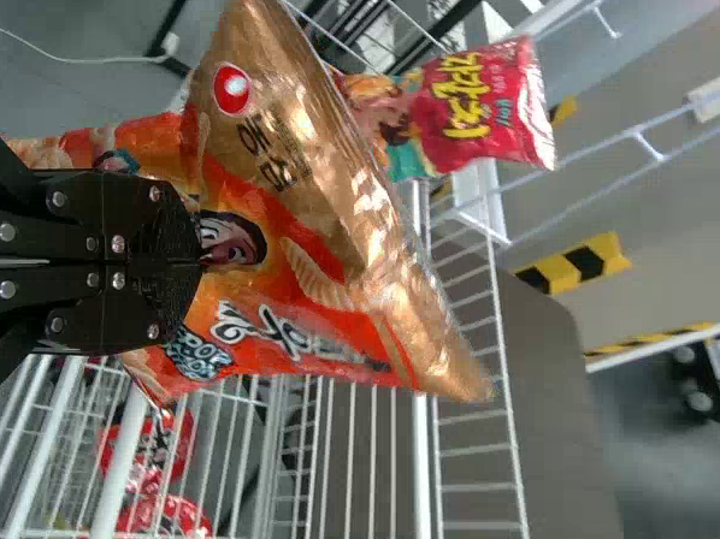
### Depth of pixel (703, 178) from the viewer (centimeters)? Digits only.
128.4

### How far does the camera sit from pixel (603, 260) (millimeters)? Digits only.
1438

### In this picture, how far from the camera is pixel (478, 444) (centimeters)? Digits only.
75.1

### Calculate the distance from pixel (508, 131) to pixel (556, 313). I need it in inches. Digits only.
30.8

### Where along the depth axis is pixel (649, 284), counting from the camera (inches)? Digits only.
61.1

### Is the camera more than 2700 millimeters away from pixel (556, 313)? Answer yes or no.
No.

